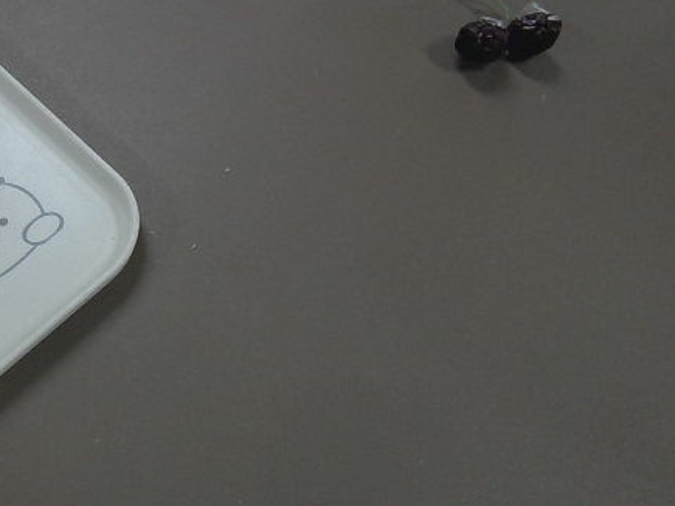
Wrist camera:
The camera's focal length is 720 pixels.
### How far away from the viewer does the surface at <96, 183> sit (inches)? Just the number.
12.5

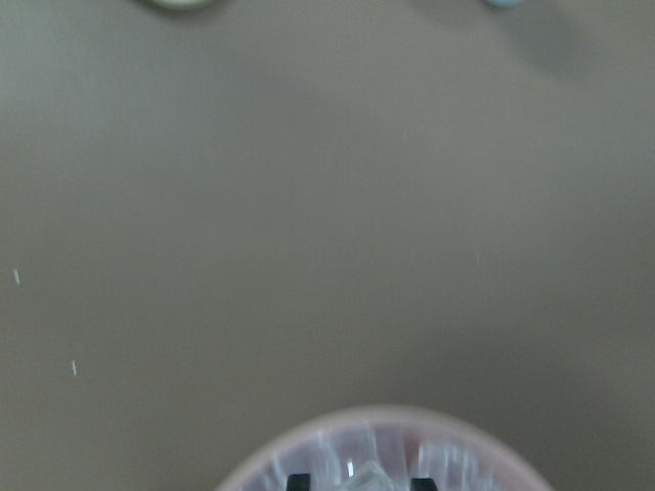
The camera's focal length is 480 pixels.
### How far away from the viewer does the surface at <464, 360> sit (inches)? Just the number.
12.6

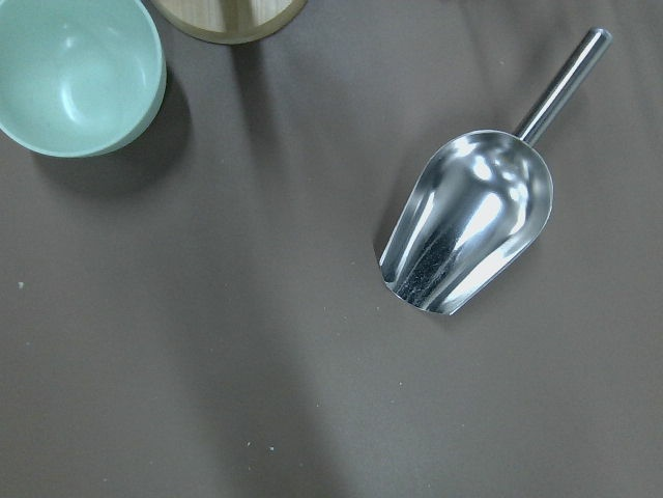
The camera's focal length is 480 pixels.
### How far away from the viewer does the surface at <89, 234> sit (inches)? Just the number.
15.6

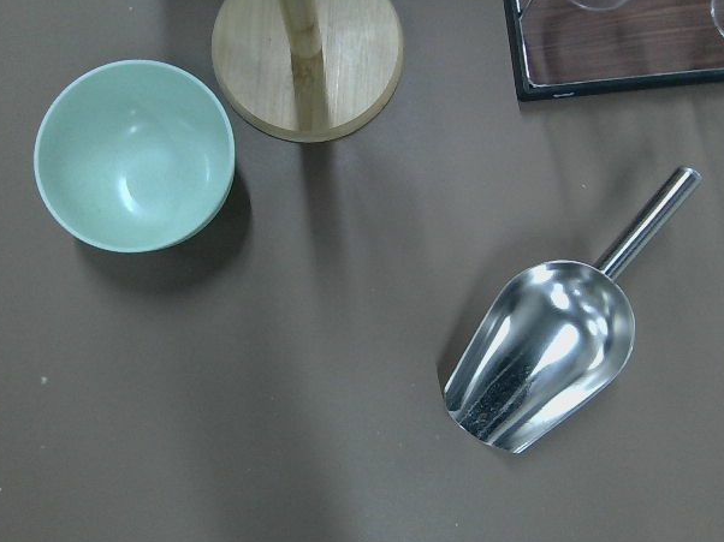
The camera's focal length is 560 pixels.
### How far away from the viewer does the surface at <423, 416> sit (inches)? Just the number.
16.3

